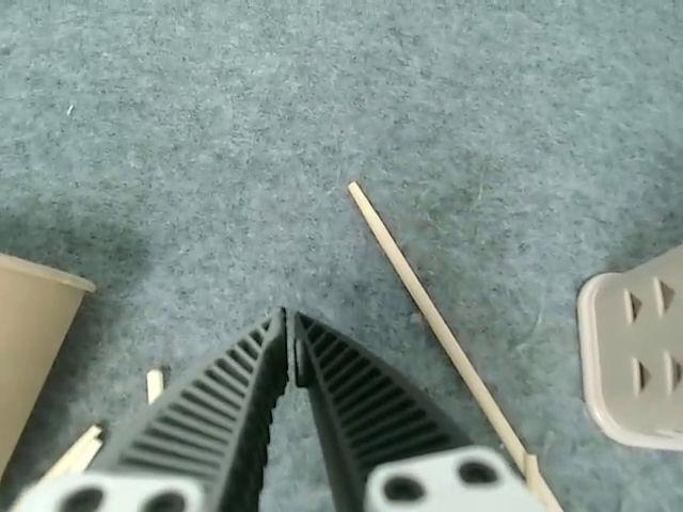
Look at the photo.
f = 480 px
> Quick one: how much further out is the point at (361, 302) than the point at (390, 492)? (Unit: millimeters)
Something like 119 mm.
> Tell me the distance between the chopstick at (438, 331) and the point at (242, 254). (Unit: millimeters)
Straight line: 83 mm.
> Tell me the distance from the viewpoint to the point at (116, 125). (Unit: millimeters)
The point at (116, 125) sits about 200 mm away.
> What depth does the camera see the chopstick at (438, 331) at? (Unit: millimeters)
I'd estimate 190 mm.
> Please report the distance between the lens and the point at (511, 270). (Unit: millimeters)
I'd estimate 203 mm.
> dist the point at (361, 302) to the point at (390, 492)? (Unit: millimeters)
The distance is about 120 mm.
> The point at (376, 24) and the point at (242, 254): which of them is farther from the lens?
The point at (376, 24) is farther.
